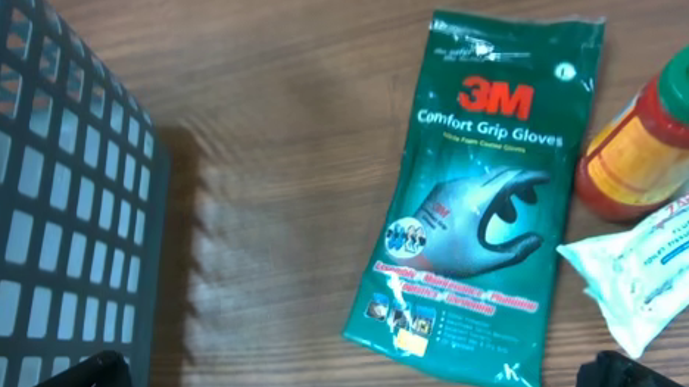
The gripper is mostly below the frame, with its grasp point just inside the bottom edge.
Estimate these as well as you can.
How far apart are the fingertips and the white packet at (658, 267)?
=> 28.2 cm away.
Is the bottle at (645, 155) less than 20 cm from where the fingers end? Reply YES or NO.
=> NO
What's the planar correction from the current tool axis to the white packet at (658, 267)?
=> It's 18.9 cm to the right and 9.6 cm down in the gripper's frame.
